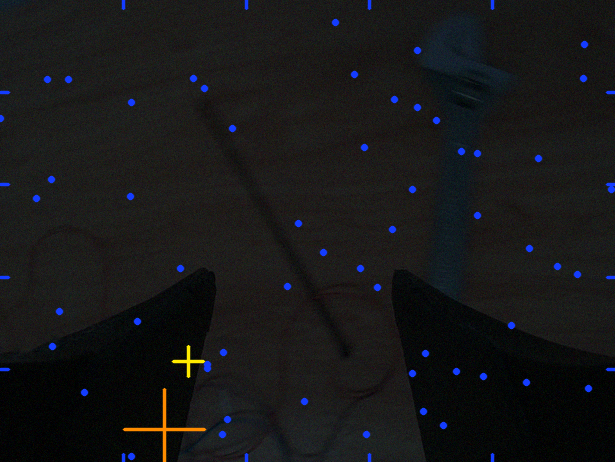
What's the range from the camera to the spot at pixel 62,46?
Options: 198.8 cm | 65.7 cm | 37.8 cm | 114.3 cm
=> 37.8 cm
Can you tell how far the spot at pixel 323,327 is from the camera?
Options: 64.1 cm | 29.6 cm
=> 29.6 cm
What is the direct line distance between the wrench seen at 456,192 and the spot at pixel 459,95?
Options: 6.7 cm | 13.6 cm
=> 6.7 cm
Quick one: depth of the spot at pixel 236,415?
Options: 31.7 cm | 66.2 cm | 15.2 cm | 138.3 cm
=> 31.7 cm
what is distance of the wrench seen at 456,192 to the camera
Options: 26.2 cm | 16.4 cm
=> 26.2 cm
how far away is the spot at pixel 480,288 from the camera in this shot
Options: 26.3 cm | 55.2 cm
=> 26.3 cm
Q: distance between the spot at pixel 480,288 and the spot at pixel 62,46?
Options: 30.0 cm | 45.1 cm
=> 45.1 cm
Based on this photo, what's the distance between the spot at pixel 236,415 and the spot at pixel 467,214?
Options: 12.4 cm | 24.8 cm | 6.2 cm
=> 24.8 cm
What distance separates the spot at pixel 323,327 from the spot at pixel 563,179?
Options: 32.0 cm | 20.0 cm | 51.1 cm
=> 20.0 cm
